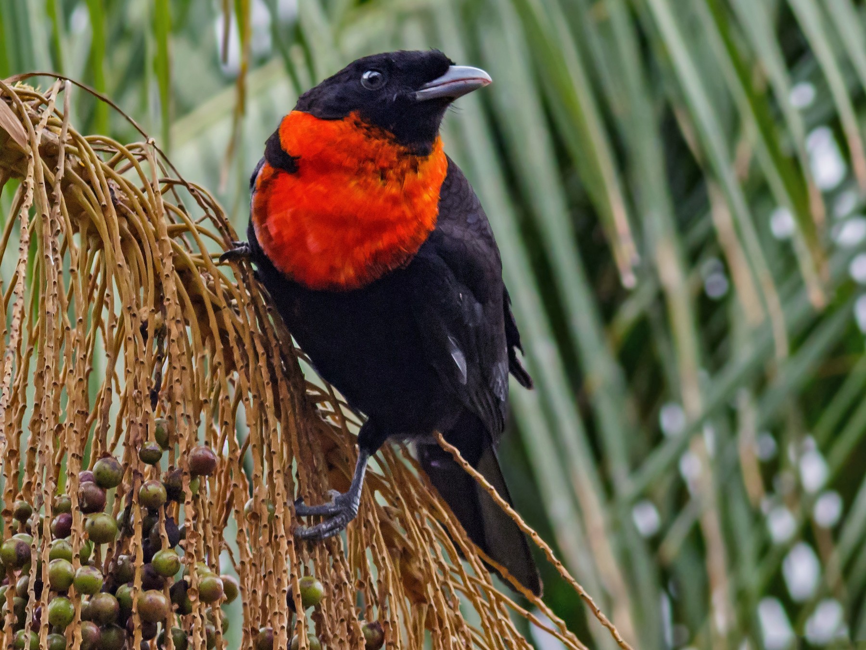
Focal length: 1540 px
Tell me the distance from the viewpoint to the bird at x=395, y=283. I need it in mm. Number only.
973
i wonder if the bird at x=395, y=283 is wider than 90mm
Yes.
